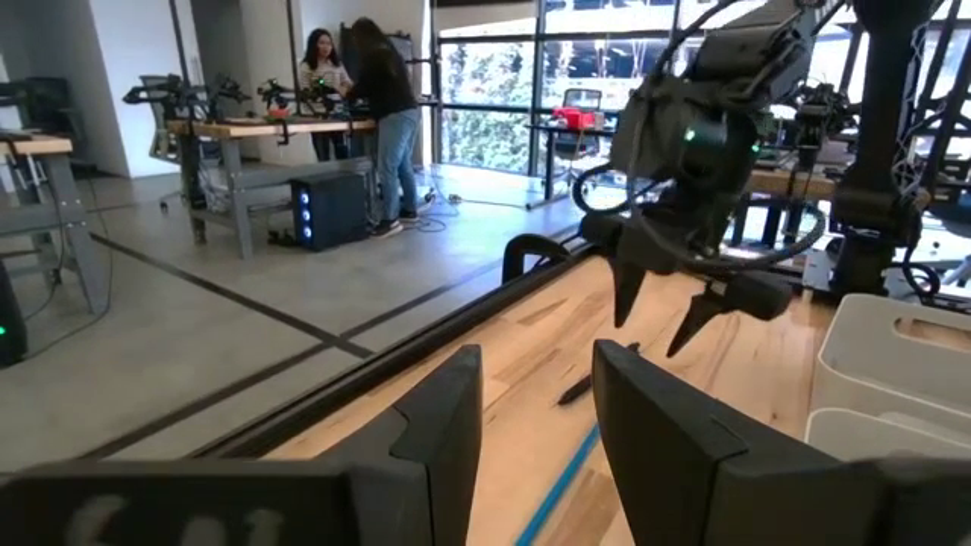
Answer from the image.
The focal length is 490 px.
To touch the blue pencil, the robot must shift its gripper 4.6cm right, 18.8cm down and 18.1cm forward.
